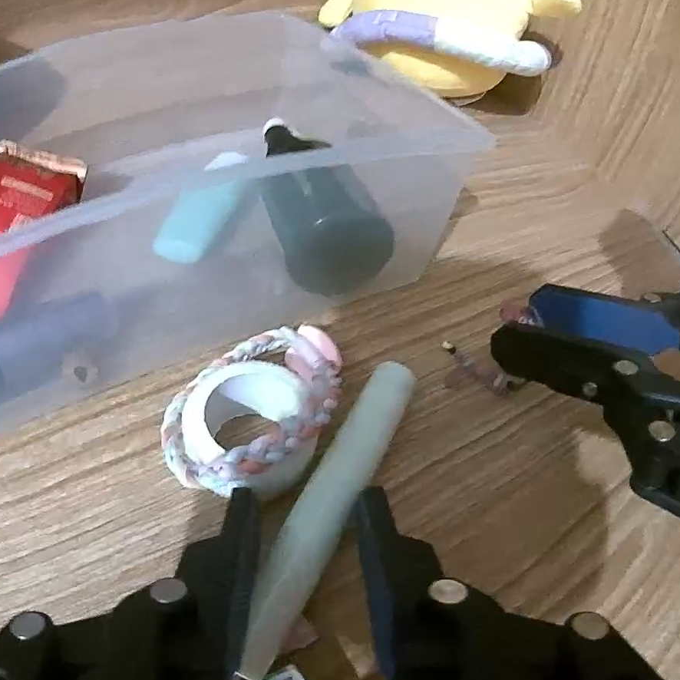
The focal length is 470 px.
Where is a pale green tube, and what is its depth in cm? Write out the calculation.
Position in the image: (311, 529)
Edges: (294, 505), (342, 531)
Span in the image = sqrt((342 - 294)^2 + (531 - 505)^2) = 55 px
Real span: about 1.5 cm
Distance = focal length * real span / span in the image = 470 * 1.5 / 55 = 12.8 cm
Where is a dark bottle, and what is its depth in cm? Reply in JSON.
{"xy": [338, 242], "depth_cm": 14.8}
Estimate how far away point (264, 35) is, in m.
0.206
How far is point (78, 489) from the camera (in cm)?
13.3
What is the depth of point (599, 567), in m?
0.135
